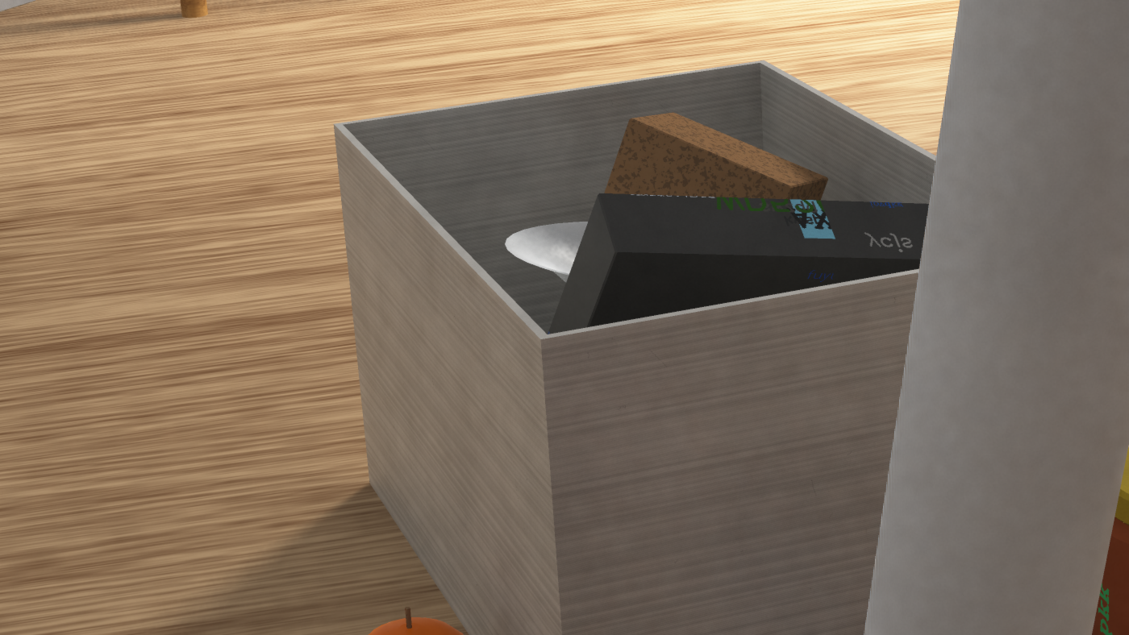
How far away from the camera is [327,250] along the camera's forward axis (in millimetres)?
1864

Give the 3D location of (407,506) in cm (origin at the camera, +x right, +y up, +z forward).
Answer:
(-8.6, -10.4, 135.3)

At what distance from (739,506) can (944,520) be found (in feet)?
0.985

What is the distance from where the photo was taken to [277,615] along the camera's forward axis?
4.242ft

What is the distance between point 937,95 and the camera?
7.090 feet

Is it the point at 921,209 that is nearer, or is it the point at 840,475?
the point at 840,475

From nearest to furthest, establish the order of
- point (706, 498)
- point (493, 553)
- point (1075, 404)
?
1. point (1075, 404)
2. point (706, 498)
3. point (493, 553)

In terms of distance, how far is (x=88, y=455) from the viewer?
59.62 inches

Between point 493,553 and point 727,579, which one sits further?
point 493,553

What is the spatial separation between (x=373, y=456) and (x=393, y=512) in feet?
0.140

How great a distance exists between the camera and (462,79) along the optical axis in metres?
2.321

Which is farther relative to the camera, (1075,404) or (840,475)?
(840,475)

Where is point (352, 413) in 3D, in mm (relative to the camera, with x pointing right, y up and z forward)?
(-134, -61, 1551)

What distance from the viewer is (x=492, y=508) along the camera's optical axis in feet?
3.817

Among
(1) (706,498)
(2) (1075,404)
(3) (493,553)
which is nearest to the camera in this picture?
(2) (1075,404)

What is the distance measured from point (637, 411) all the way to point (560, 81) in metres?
1.262

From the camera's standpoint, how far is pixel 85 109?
7.570 feet

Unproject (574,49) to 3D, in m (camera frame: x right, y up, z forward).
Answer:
(0.010, 0.262, 2.402)

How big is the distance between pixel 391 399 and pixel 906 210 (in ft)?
1.060

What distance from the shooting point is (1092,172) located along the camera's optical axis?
0.733m

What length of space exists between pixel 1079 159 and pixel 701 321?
1.108 ft

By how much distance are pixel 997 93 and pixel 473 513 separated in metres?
0.524

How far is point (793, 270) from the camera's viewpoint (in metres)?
1.142
